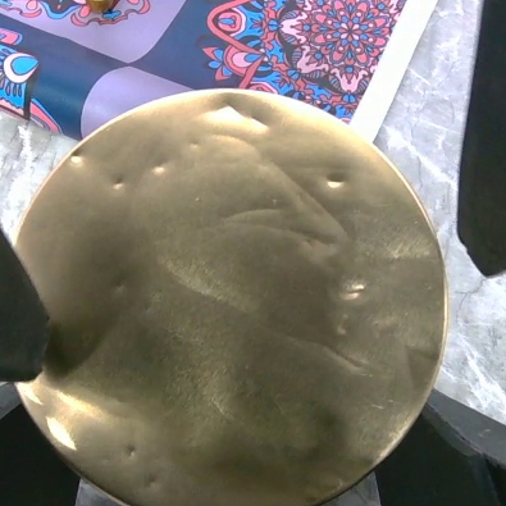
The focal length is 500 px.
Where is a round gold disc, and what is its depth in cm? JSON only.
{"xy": [233, 261], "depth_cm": 8.9}
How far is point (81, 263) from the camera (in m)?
0.089
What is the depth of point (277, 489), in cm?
8.2
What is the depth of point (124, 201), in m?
0.091
